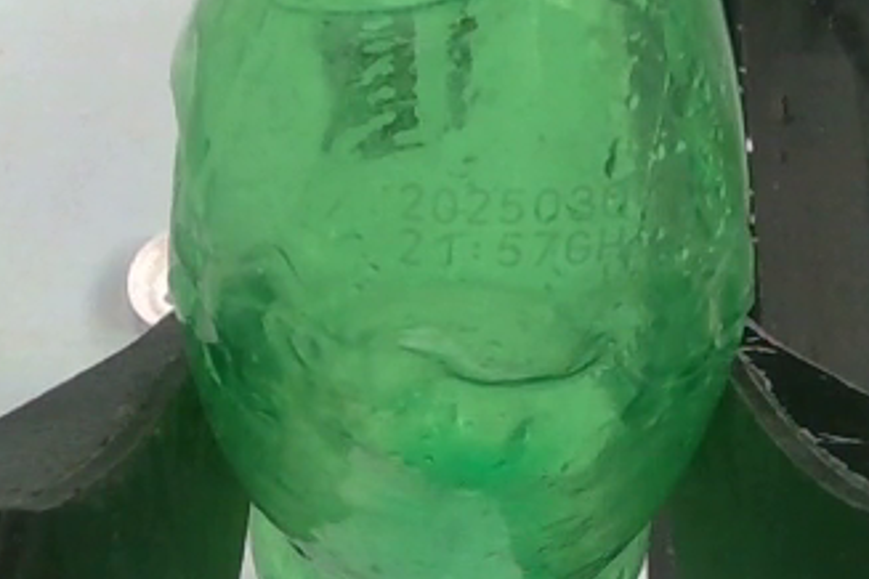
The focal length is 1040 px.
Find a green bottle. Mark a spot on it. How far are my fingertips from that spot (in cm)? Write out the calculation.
Where the fingertips would meet: at (464, 290), depth ~ 14.9 cm
Green bottle: at (463, 237), depth ~ 8.3 cm
Forward = object depth - fingertip depth = 8.3 - 14.9 = -6.6 cm
Right of the fingertips ~ 0.1 cm
Down from the fingertips ~ -1.2 cm
Straight-line distance = sqrt(forward**2 + right**2 + down**2) = sqrt((-6.6)**2 + 0.1**2 + (-1.2)**2) = 6.7 cm
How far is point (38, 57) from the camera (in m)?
0.331
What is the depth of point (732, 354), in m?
0.104
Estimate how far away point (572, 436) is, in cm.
9.4
